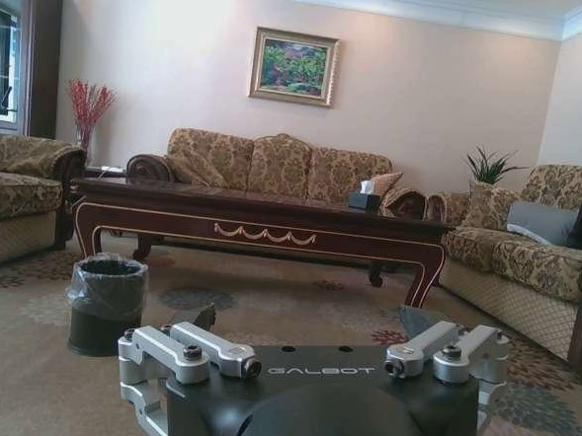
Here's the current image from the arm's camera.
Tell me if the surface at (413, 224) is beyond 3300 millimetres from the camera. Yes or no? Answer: no
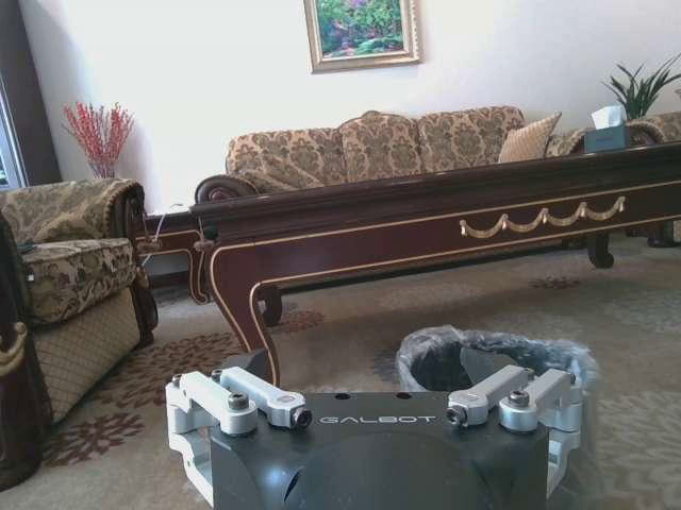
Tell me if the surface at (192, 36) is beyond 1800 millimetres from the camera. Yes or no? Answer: yes
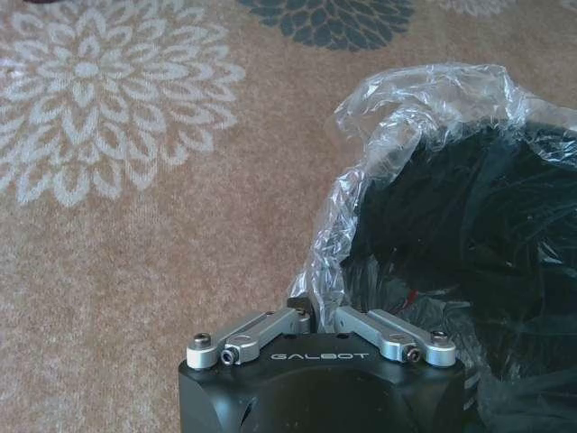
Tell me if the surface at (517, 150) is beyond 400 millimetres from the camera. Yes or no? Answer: no
